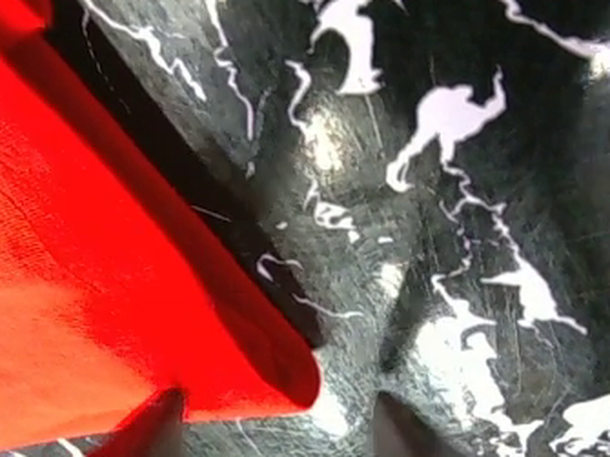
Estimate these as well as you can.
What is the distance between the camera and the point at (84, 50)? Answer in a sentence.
The point at (84, 50) lies at roughly 10.6 centimetres from the camera.
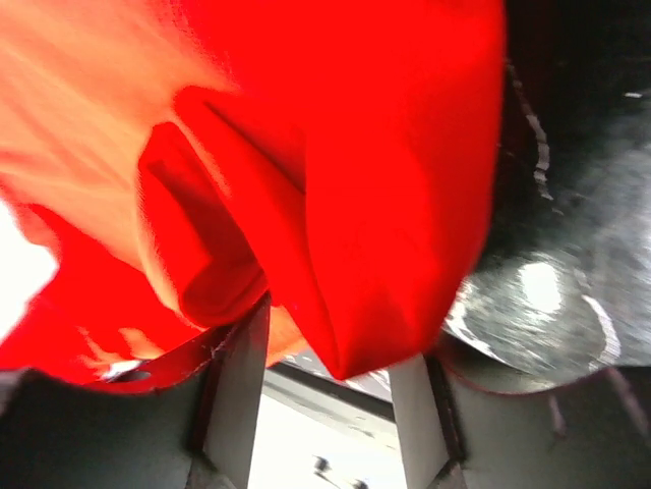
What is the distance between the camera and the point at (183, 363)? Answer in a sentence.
The point at (183, 363) lies at roughly 8.4 centimetres from the camera.
